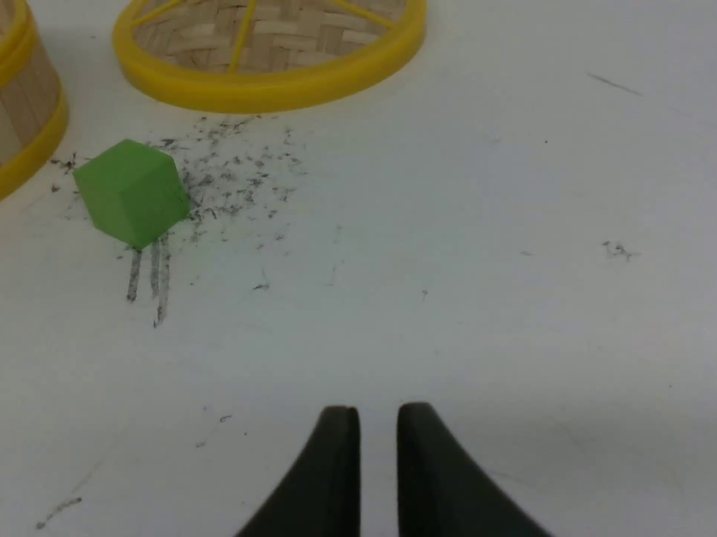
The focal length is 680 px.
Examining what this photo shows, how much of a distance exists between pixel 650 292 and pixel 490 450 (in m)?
0.11

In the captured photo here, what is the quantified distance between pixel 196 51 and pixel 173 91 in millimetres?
32

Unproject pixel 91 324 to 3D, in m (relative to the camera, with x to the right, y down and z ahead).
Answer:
(-0.115, 0.024, 0.290)

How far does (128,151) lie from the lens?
0.33 metres

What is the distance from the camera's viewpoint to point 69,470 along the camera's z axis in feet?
0.78

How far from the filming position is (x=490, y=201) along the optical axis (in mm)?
337

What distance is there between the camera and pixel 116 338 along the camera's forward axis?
283 millimetres

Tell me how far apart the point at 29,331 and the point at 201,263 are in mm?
78

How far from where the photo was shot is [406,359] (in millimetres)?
266

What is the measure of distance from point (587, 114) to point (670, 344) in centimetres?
17.2

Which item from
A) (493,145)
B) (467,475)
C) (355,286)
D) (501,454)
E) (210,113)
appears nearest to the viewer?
(467,475)

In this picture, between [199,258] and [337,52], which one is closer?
[199,258]

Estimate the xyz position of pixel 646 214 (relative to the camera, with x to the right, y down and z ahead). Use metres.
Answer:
(0.135, -0.025, 0.322)

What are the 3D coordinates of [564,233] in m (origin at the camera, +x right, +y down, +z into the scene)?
(0.095, -0.016, 0.315)

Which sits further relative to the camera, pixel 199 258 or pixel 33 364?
pixel 199 258

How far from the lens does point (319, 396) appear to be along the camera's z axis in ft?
0.84

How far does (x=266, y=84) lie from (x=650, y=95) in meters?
0.23

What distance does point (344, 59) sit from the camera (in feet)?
1.38

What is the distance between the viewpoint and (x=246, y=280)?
1.001ft

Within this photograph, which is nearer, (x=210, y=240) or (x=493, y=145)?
(x=210, y=240)

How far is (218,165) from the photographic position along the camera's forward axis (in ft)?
1.23

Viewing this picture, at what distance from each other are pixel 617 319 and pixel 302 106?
0.755 feet

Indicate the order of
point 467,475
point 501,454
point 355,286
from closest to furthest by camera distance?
point 467,475
point 501,454
point 355,286
